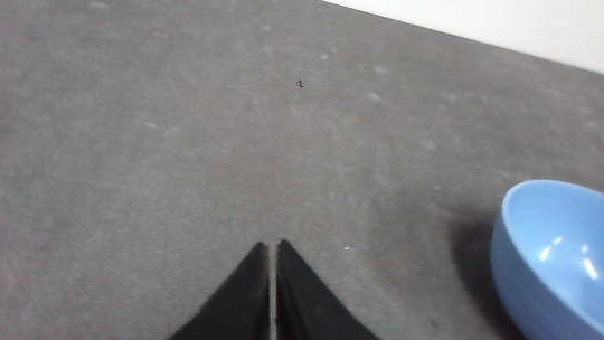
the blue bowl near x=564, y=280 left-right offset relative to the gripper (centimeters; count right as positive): +17.8
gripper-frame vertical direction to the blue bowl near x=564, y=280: down
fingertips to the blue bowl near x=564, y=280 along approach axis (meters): 0.158
